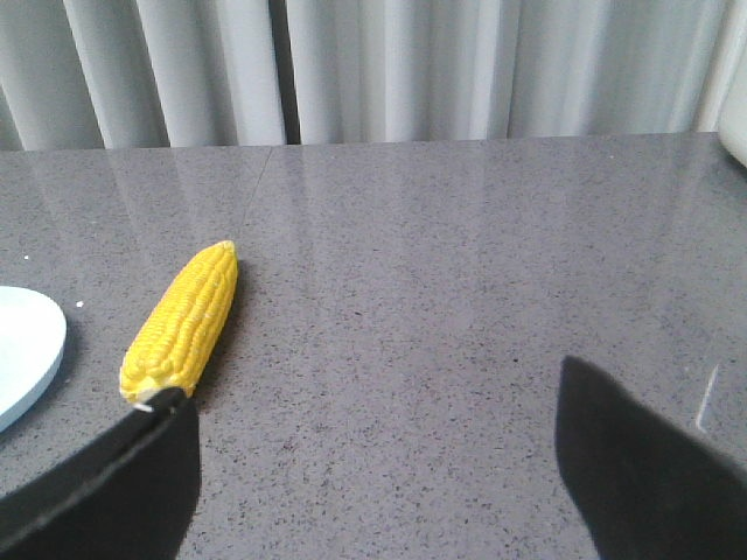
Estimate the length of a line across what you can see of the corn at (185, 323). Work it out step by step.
Actual size ≈ 4.6 cm
Endpoints: (154, 309), (216, 338)
Apparent size = √((216 - 154)² + (338 - 309)²) = 68 px
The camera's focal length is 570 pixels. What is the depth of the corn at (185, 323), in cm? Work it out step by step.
Distance = focal length · actual size / apparent size = 570 · 4.6 / 68 = 38.6 cm
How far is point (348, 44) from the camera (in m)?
0.70
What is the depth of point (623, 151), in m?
0.70
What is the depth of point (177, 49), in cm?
70.7
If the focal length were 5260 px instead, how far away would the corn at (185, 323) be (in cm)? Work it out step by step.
Distance = focal length · actual size / apparent size = 5260 · 4.6 / 68 = 355.8 cm
